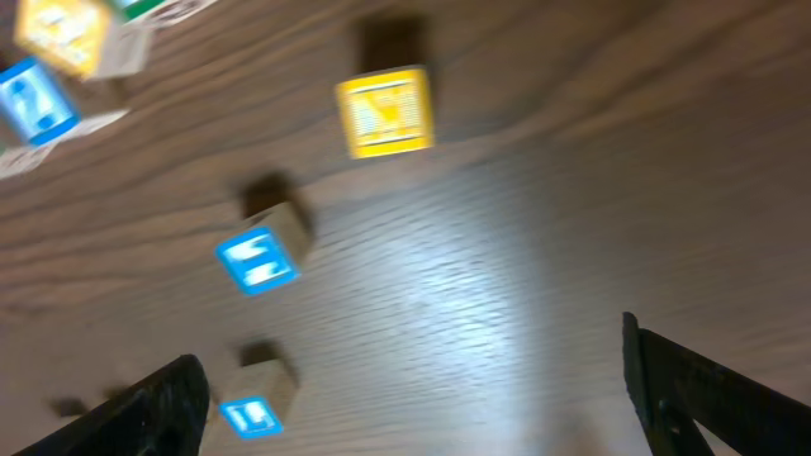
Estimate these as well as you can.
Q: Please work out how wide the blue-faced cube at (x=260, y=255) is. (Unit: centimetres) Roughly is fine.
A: The blue-faced cube at (x=260, y=255) is roughly 4 centimetres across.
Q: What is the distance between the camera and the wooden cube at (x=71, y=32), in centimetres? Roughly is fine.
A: Looking through the camera, the wooden cube at (x=71, y=32) is about 16 centimetres away.
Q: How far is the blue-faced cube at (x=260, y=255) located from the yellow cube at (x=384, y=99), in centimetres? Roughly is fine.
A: Between the blue-faced cube at (x=260, y=255) and the yellow cube at (x=384, y=99), the distance is 9 centimetres.
